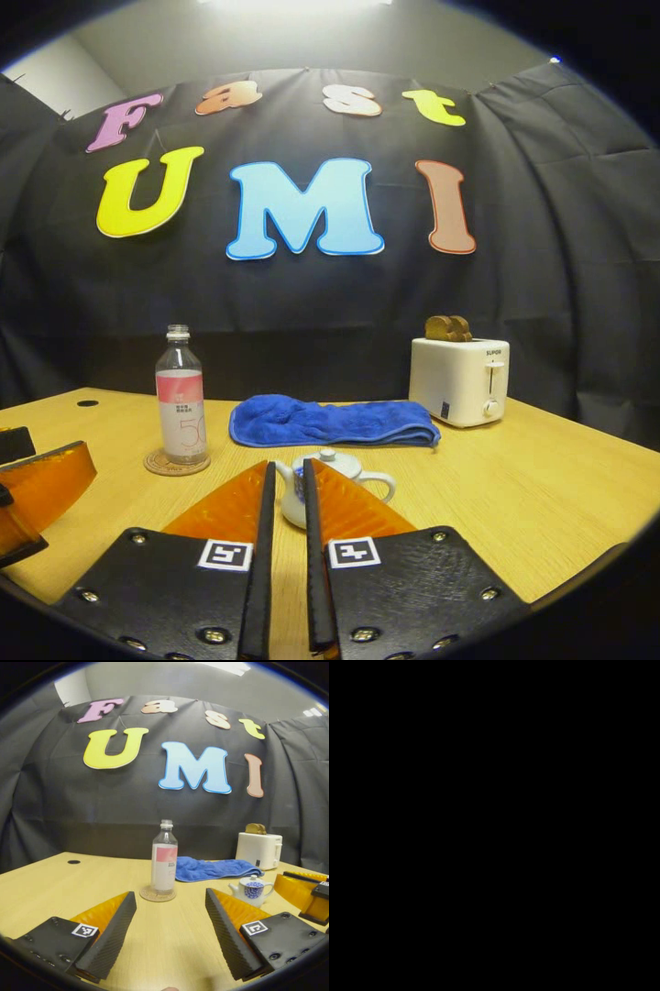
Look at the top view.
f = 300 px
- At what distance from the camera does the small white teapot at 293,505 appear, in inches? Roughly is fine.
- Approx. 8 inches
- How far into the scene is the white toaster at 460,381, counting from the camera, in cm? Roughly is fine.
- Approx. 45 centimetres
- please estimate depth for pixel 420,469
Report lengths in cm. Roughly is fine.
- Approx. 31 centimetres
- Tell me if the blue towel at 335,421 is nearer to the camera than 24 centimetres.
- No
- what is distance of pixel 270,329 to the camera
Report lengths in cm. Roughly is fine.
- Approx. 65 centimetres
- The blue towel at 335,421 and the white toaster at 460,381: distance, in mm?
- Approx. 224 millimetres
